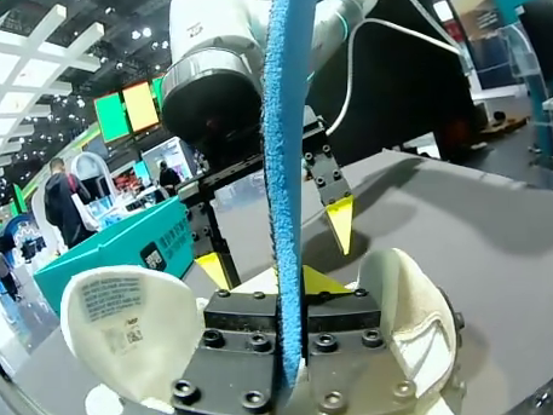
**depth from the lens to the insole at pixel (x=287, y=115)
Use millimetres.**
I'd estimate 68 mm.

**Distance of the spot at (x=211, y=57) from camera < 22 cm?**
Yes

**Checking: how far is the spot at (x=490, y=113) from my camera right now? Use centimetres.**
Its depth is about 272.7 cm.

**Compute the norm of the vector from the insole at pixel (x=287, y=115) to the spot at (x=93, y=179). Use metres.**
The distance is about 6.506 m.

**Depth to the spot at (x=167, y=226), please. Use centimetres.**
Looks like 50.4 cm.

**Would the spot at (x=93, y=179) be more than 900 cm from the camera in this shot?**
No

